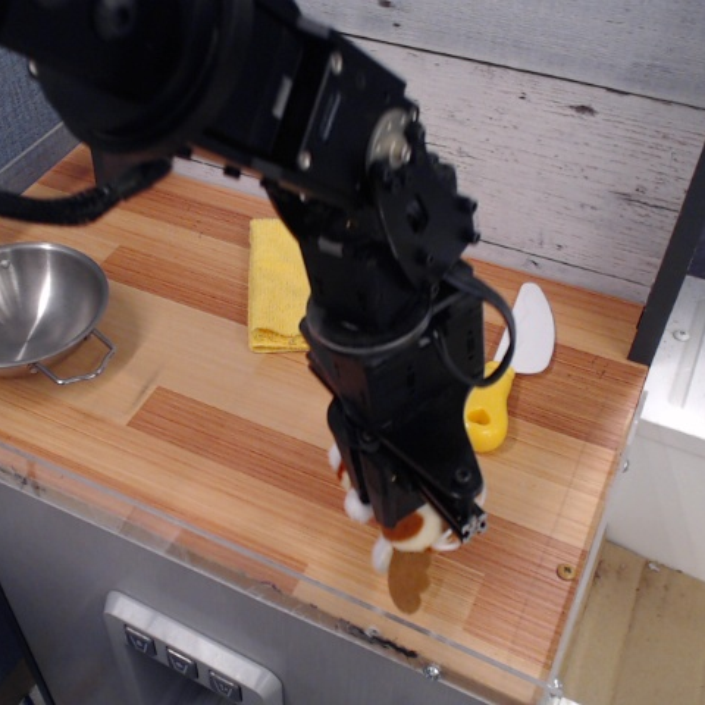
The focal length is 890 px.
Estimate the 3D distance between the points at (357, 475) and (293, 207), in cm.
12.7
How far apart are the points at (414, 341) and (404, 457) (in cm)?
4.1
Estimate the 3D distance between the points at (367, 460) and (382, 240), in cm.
9.9
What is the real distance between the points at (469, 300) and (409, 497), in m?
0.094
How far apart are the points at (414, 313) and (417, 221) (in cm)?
3.0
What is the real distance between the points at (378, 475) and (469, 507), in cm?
3.7
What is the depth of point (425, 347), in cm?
28.6
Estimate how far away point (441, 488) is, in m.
0.285
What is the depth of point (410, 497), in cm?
34.3
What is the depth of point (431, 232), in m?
0.249
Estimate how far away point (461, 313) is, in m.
0.285
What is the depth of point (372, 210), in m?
0.257
